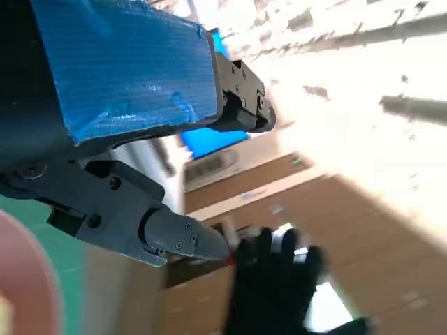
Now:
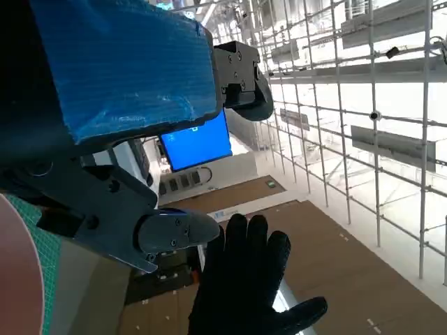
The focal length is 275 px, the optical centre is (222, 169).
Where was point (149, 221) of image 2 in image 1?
on the gripper
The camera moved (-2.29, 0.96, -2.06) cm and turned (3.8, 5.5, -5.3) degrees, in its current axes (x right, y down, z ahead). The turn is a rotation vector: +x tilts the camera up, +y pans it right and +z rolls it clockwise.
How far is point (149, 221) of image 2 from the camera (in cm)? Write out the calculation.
Same point in image 1: it moves with the camera, so can't triangulate
Depth ~ 8.5 cm
